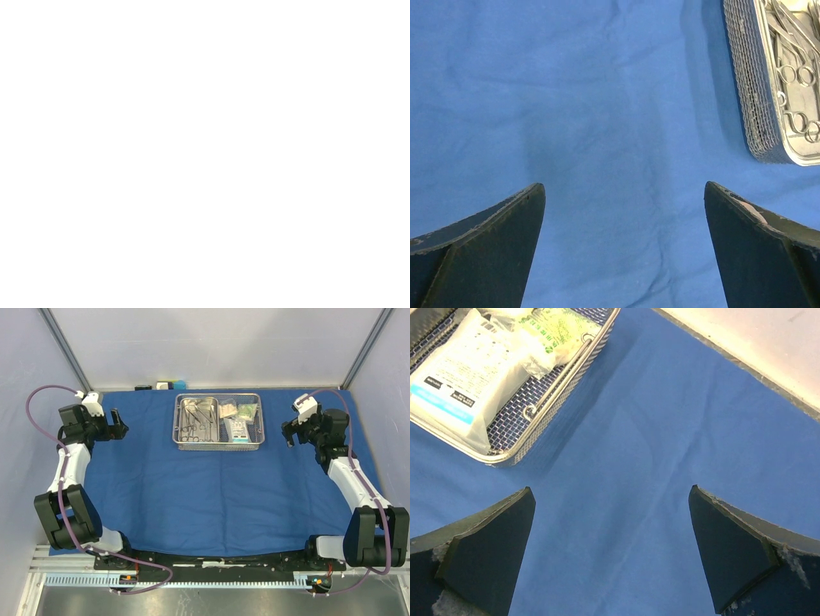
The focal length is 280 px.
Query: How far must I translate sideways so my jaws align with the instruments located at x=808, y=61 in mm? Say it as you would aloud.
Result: right two hundred forty-eight millimetres
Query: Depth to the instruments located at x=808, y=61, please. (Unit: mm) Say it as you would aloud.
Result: three hundred seventy-one millimetres
